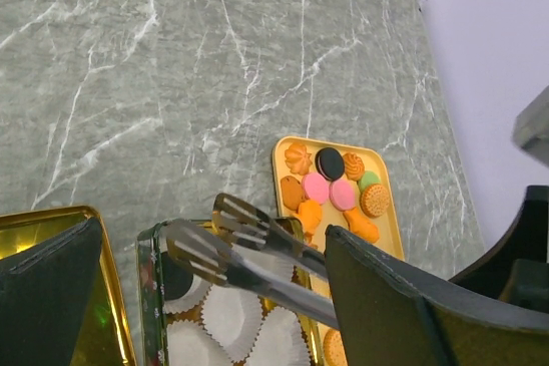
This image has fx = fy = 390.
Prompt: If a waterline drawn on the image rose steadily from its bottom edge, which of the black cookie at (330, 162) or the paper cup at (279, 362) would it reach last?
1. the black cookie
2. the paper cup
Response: 1.

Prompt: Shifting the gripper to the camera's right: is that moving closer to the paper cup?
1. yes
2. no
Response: 1.

